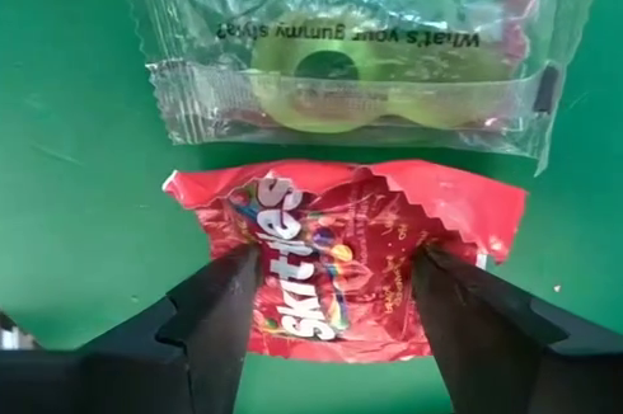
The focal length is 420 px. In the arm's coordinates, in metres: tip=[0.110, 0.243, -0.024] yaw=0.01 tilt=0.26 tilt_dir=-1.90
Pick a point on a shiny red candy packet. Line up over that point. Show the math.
Shiny red candy packet: pixel (338, 272)
Spot straight below the gripper: (347, 266)
Gap right in the image: about -0.002 m
Gap up in the image: about 0.004 m
Image right, in the arm's axes = (cos(yaw), sin(yaw)) = (cos(0.01), sin(0.01)) = (1.000, 0.010)
Image up, in the arm's axes = (-sin(yaw), cos(yaw)) = (-0.010, 1.000)
Move = gap right * image right + gap up * image up = -0.002 * (1.000, 0.010) + 0.004 * (-0.010, 1.000) = (-0.002, 0.004) m
Target = tip + move = (0.110, 0.243) + (-0.002, 0.004) = (0.108, 0.247) m
Distance to move = sqrt((-0.002)^2 + 0.004^2) = 0.004 m
Lined up before the move (within 0.02 m)? 0.004 < 0.02, so yes
